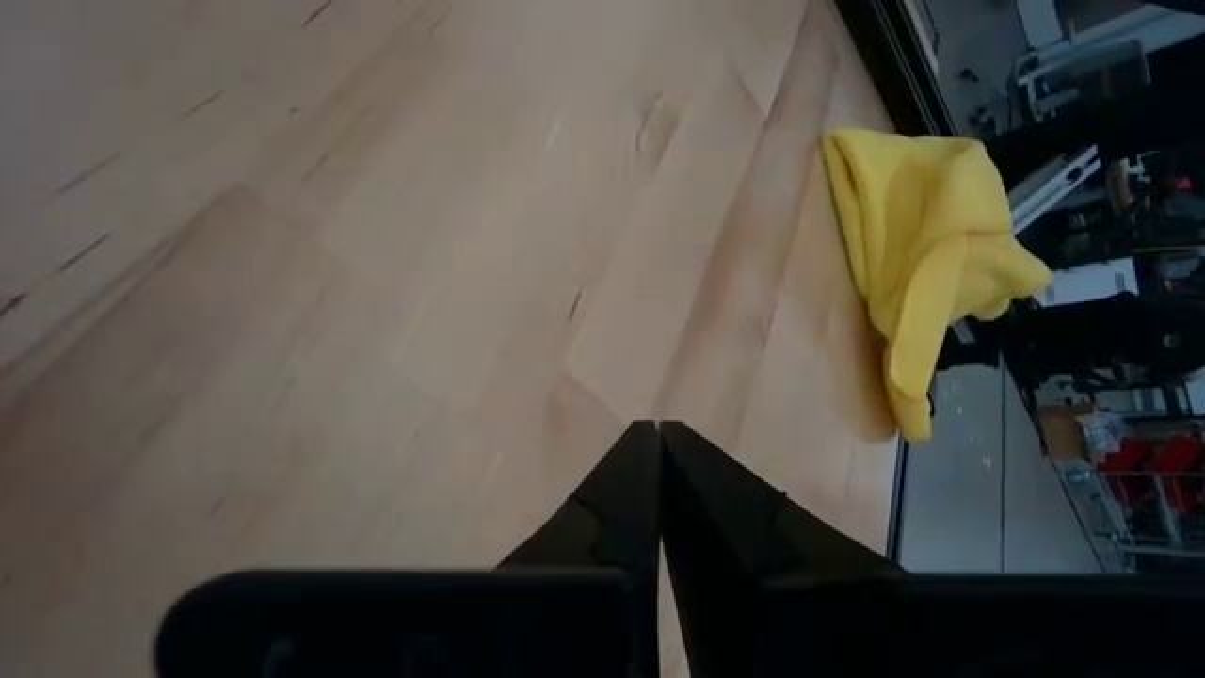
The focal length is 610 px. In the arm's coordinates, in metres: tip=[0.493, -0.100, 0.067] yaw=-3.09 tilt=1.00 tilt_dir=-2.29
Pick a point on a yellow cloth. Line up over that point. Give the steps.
Yellow cloth: at (944, 264)
Going straight down, the gripper lands at: (452, 475)
Gap right in the image ≈ 0.263 m
Gap up in the image ≈ 0.125 m
Image right, in the arm's axes = (cos(yaw), sin(yaw)) = (cos(-3.09), sin(-3.09)) = (-0.999, -0.052)
Image up, in the arm's axes = (-sin(yaw), cos(yaw)) = (0.052, -0.999)
Move = gap right * image right + gap up * image up = 0.263 * (-0.999, -0.052) + 0.125 * (0.052, -0.999) = (-0.256, -0.139) m
Target = tip + move = (0.493, -0.100) + (-0.256, -0.139) = (0.237, -0.239) m
Distance to move = sqrt((-0.256)^2 + (-0.139)^2) = 0.291 m
Lined up to begin with (within 0.02 m)? 0.291 >= 0.02, so no
